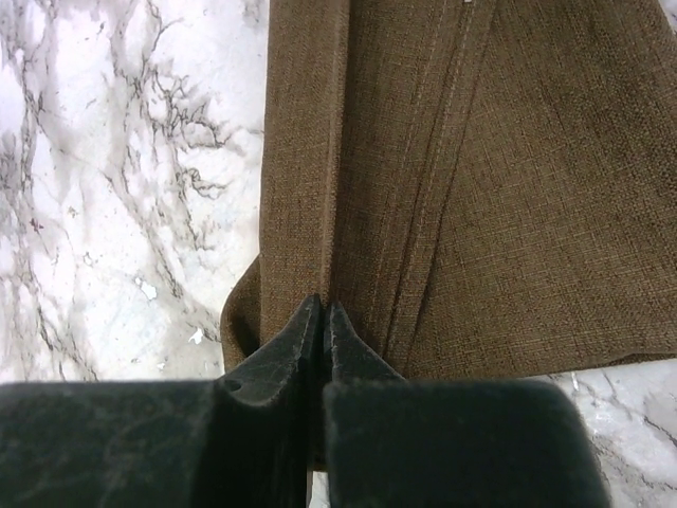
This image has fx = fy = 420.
Q: What lateral offset separates the brown napkin seen at x=469, y=184 from the gripper's fingertips?
[A] 5.5 cm right [B] 5.5 cm left
A: A
Q: Compute the distance along the gripper's forward axis from the finger tips to the brown napkin seen at x=469, y=184.
[A] 6.9 cm [B] 4.3 cm [C] 2.7 cm [D] 11.0 cm
A: B
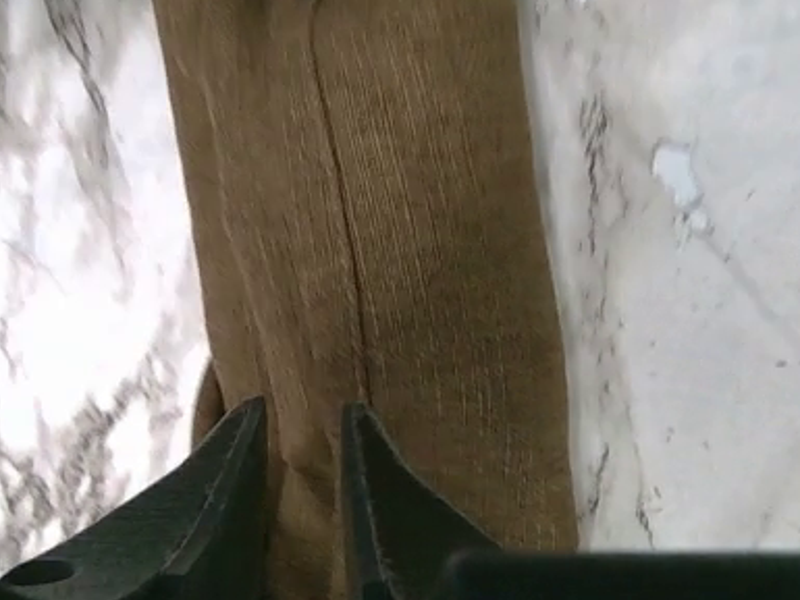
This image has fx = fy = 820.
Q: What lateral offset separates the cloth seen at x=348, y=102 from the gripper's fingertips in cm?
A: 0.9 cm right
Q: Compute the distance along the gripper's forward axis from the finger tips to the cloth seen at x=348, y=102.
[A] 1.6 cm [B] 3.1 cm [C] 6.1 cm
A: C
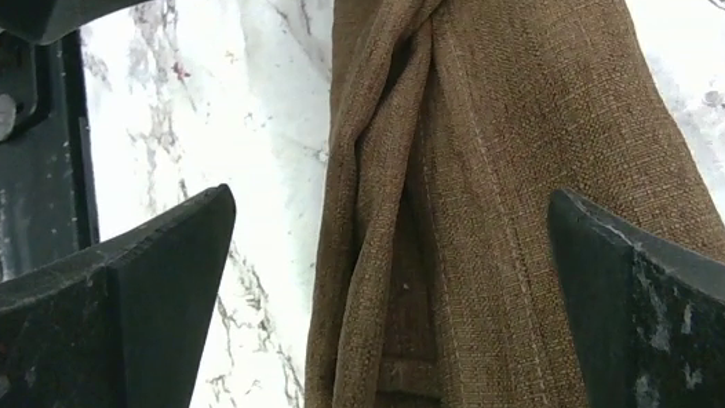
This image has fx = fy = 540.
Q: What lateral offset separates the brown napkin seen at x=494, y=87 from the gripper's fingertips?
[A] 3.3 cm left [B] 3.3 cm right
A: B
Q: Compute the distance along the gripper's forward axis from the finger tips to the brown napkin seen at x=494, y=87.
[A] 18.7 cm [B] 4.0 cm [C] 1.8 cm [D] 8.6 cm
A: B
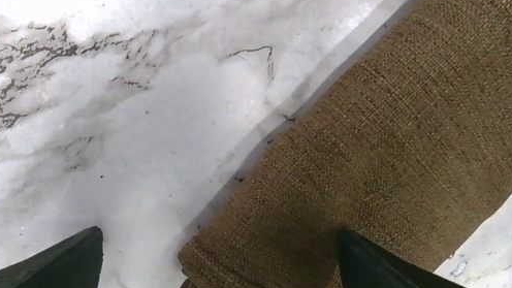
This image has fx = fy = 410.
Q: What lateral offset separates the brown napkin seen at x=446, y=118 from the gripper's fingertips?
[A] 7.0 cm right [B] 7.0 cm left
A: A
Q: Compute the distance along the gripper's forward axis from the finger tips to the brown napkin seen at x=446, y=118.
[A] 1.4 cm [B] 2.8 cm
A: A
